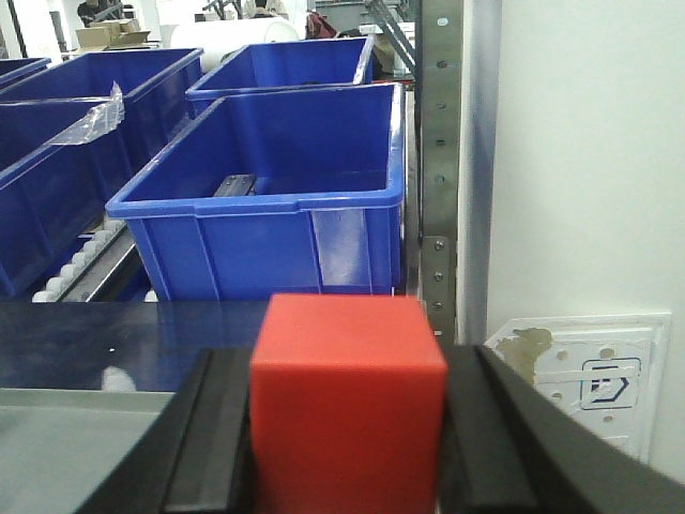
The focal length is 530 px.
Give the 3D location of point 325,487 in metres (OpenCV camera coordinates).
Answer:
(-0.002, 0.033, 0.072)

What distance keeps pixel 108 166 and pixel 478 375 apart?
102.1cm

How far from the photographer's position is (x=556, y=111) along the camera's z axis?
0.728m

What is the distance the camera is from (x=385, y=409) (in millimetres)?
85

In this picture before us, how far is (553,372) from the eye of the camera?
85.5 cm

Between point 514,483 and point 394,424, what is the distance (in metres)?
0.020

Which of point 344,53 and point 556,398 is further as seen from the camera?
point 344,53

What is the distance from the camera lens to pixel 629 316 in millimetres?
816

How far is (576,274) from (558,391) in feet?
0.662

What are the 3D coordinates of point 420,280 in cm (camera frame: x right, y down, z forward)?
(10.2, 5.4, 70.3)

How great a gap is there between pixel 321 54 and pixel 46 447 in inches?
45.01

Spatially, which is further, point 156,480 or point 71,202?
point 71,202

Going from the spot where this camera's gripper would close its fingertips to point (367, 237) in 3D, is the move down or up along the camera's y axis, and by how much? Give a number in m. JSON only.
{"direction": "up", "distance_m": 0.032}

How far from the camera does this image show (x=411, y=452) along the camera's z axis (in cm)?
8.7

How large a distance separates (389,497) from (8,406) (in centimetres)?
53.0

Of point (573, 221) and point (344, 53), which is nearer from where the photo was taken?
point (573, 221)

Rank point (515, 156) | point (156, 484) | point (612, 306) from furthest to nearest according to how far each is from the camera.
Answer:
point (612, 306), point (515, 156), point (156, 484)

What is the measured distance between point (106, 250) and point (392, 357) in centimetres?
90.0

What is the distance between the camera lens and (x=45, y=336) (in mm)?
619

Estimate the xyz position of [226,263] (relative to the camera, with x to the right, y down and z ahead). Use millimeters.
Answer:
(-142, 30, 648)

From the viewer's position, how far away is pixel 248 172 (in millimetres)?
1047

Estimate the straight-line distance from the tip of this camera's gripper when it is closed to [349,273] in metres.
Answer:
0.520

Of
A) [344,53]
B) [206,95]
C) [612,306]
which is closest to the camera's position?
[612,306]

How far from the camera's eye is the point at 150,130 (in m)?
1.153

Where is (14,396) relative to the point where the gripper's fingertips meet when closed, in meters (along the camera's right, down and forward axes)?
(-0.305, 0.116, 0.376)

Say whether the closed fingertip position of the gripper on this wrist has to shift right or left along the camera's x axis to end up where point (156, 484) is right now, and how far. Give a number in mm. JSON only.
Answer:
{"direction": "left", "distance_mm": 25}

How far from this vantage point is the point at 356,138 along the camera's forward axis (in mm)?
991
